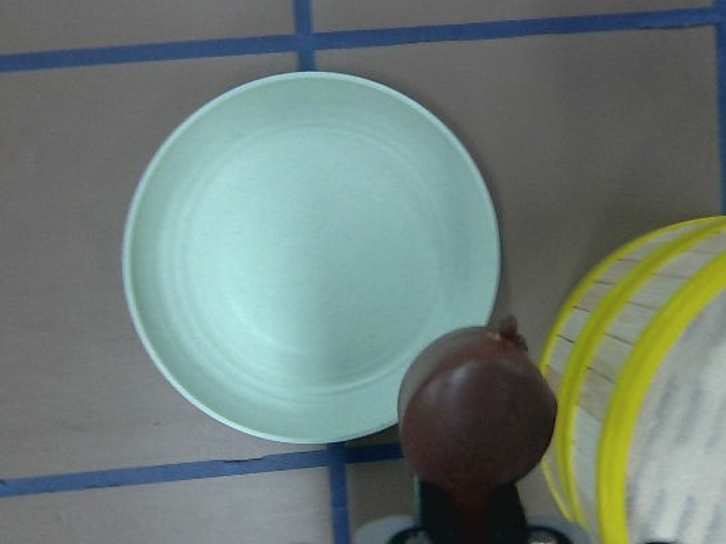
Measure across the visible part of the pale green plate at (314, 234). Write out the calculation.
Physical size ≈ 19.8 cm
Edges: (180, 391), (430, 115)
Apparent size = sqrt((430 - 180)^2 + (391 - 115)^2) = 372 px
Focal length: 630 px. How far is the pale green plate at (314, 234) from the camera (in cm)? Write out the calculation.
Depth = focal length * physical size / apparent size = 630 * 19.8 / 372 = 33.5 cm
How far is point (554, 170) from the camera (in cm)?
36.6
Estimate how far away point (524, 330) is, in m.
0.37
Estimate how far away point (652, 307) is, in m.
0.27
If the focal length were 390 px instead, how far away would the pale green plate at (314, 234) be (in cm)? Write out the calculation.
Depth = focal length * physical size / apparent size = 390 * 19.8 / 372 = 20.8 cm
